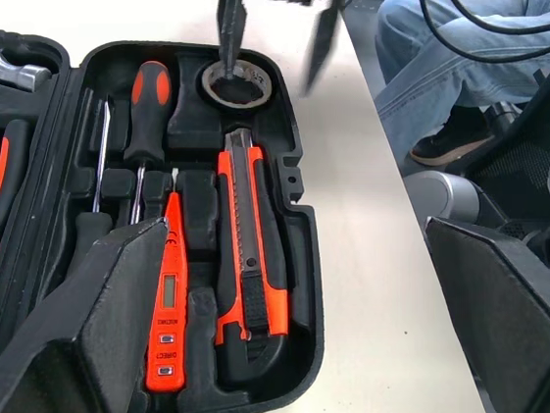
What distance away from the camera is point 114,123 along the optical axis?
0.809 ft

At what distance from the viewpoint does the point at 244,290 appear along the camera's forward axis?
19.5 centimetres

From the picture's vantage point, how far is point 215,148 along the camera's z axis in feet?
0.818

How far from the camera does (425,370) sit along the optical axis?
0.692 feet

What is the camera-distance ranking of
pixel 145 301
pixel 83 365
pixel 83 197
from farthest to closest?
pixel 83 197 → pixel 145 301 → pixel 83 365

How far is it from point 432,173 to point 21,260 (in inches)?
15.79

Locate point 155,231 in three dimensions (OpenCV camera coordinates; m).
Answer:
(-0.029, 0.006, 0.094)

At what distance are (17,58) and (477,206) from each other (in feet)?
1.422

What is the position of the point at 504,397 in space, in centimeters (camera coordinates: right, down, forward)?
(4.3, 3.6, 7.3)

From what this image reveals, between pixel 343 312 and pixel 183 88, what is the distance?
180 mm

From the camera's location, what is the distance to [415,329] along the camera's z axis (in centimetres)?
22.3

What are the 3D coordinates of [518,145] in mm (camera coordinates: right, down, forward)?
(371, -93, 598)

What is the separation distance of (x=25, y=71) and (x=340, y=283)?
9.57 inches

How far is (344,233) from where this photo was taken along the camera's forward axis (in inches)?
9.84

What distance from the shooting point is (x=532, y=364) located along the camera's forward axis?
6.5 centimetres

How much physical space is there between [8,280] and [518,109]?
70.2cm

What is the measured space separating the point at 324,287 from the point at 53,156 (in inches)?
6.74

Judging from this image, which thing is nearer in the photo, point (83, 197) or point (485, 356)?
point (485, 356)

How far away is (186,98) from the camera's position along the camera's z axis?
0.859 ft

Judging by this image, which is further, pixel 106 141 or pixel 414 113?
pixel 414 113

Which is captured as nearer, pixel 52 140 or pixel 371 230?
pixel 52 140

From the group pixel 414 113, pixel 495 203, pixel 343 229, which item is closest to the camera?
pixel 343 229

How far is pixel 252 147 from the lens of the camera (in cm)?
24.8
